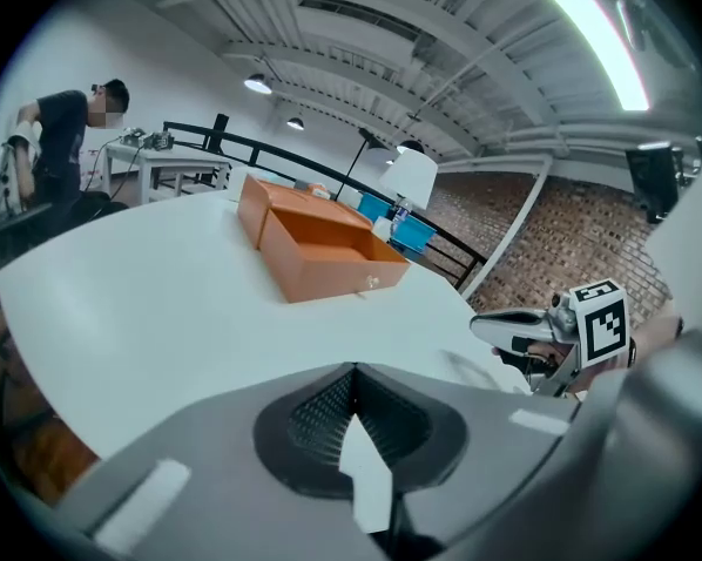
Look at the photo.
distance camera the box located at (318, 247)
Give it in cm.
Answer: 31.9 centimeters
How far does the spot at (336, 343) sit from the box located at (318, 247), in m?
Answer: 0.201 meters
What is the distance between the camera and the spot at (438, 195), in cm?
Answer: 342.3 centimeters
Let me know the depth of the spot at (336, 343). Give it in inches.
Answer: 6.5 inches
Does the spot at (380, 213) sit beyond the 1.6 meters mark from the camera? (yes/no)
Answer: no
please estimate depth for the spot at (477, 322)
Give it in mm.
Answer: 227 millimeters
